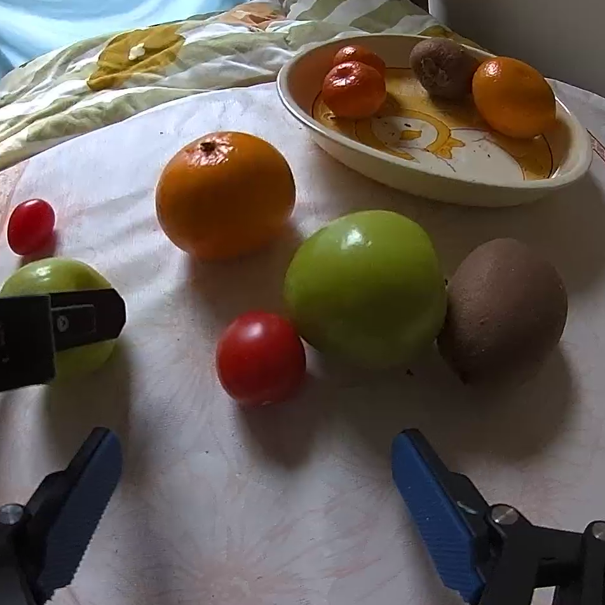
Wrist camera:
<question>In actual dimensions, is the red tomato @ (260, 358) or the orange @ (225, 192) shorter in length?
A) the red tomato B) the orange</question>
<answer>A</answer>
<question>Is the orange @ (225, 192) on the right-hand or left-hand side of the kiwi @ (502, 310) in this picture?
A) left B) right</question>
<answer>A</answer>
<question>If you use the cream oval bowl @ (445, 186) as a reference, is the orange @ (225, 192) on the left or the right in the photo?
A) right B) left</question>
<answer>B</answer>
<question>To get the kiwi @ (502, 310) to the orange @ (225, 192), which way does it have to go in the frame: down or up?
A) down B) up</question>
<answer>B</answer>
<question>To bring the kiwi @ (502, 310) to the red tomato @ (260, 358), should the robot move it toward the left or the right side of the image?
A) right B) left</question>
<answer>B</answer>
<question>Which is it in the photo: is the red tomato @ (260, 358) up or down from the cream oval bowl @ (445, 186)?
A) down B) up</question>
<answer>A</answer>
